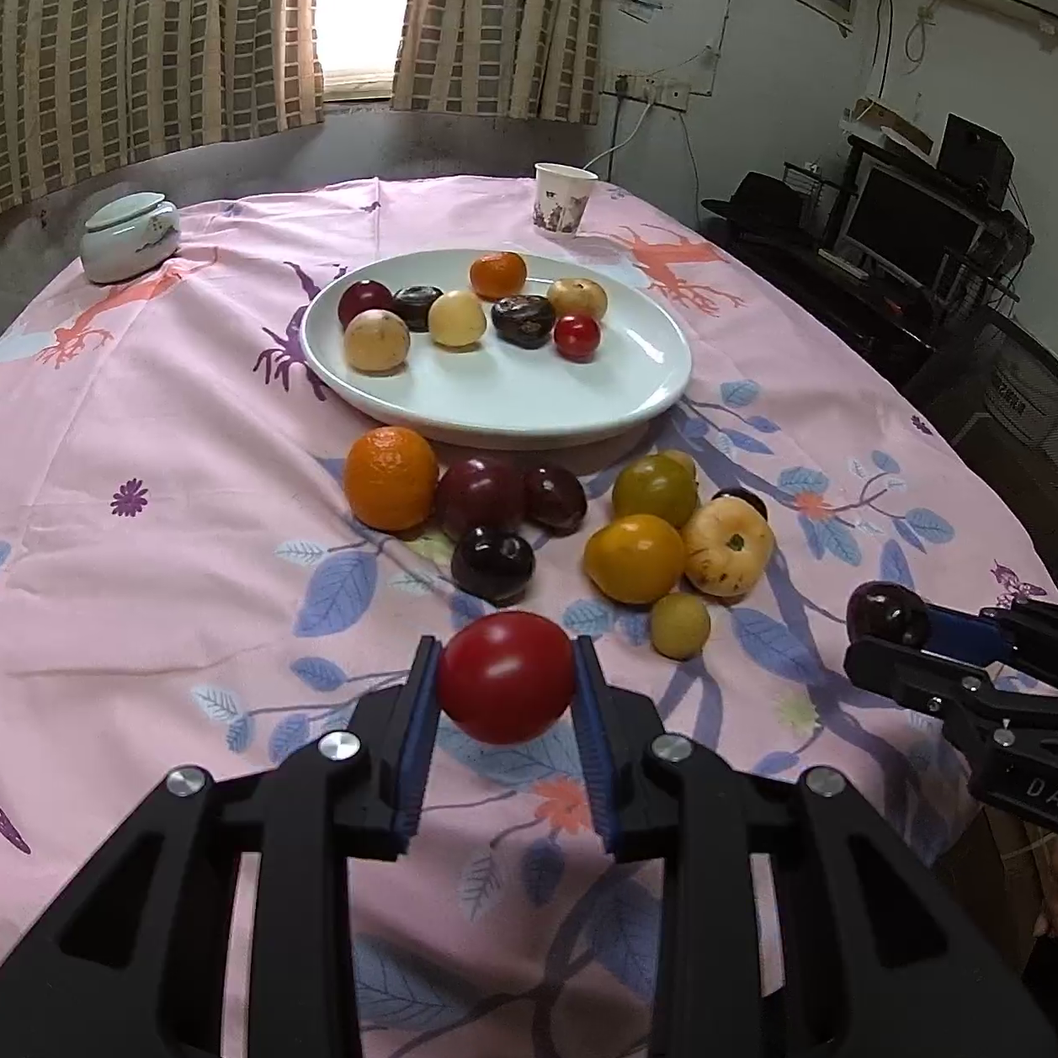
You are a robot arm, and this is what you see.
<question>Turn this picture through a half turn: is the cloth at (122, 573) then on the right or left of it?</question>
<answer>right</answer>
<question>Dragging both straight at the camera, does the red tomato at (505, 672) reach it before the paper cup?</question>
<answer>yes</answer>
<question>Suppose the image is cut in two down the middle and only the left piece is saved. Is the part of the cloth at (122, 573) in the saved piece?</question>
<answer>yes</answer>
